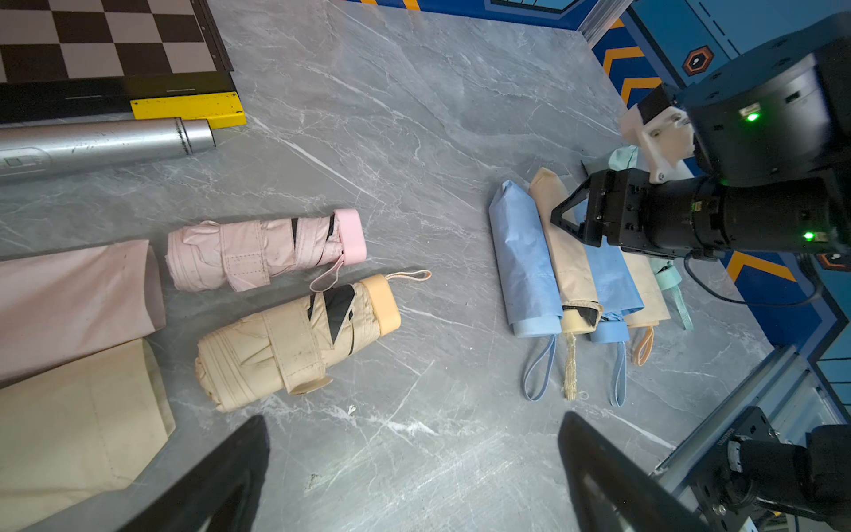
Rotating the picture 90 degrees counterclockwise, which would sit farther left, the cream sleeve located at [78, 424] or the cream umbrella located at [284, 344]?
Answer:
the cream umbrella
A mislabeled point sits on the cream umbrella located at [284, 344] although it was supposed to mark the flat pink sleeve located at [74, 295]. Is the mistake an offset to the right or left?
Answer:
right
Suppose a detector swapped the horizontal pixel positions of the cream sleeve located at [78, 424] and the pink umbrella located at [258, 253], with x growing rightward. Would the x-value it gives the pink umbrella located at [258, 253] be too small or too large?
Answer:
too small
If the camera image were accidentally flipped horizontally once, which side of the gripper would the cream sleeve located at [78, 424] be on, right or left?
Answer:
right
Approaching the pink umbrella located at [258, 253] to sweep it apart from the flat pink sleeve located at [74, 295]: come at it from the left or right, in camera terms?
Answer:
left
Fill the blank with right or left so the sentence is correct for the camera view: 'The gripper is not to the ___ of the cream umbrella located at [284, 344].'
Answer:
left
